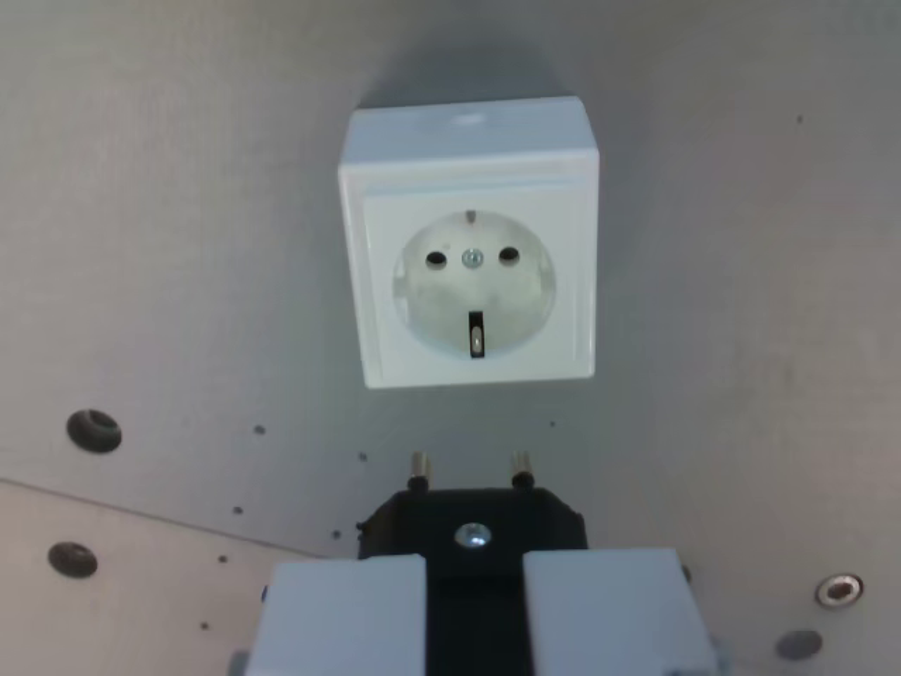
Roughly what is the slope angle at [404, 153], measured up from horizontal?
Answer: 87°.
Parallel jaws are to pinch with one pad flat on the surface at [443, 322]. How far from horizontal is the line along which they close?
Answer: 24°.
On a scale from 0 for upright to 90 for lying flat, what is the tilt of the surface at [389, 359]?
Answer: 85°.
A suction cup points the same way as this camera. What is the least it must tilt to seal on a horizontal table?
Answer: 29°.
